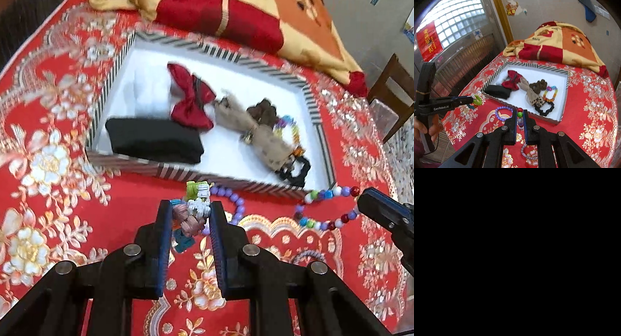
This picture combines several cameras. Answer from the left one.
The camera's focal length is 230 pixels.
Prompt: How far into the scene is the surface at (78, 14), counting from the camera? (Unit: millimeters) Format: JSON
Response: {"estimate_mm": 329}

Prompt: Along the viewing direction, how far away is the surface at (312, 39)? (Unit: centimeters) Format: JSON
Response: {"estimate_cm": 45.6}

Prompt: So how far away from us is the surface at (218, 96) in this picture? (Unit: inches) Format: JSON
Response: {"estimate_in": 13.1}

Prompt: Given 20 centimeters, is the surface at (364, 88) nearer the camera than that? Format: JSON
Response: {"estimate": false}

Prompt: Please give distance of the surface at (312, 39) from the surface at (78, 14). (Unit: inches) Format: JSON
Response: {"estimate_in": 21.6}

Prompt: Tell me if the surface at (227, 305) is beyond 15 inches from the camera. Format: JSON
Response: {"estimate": false}

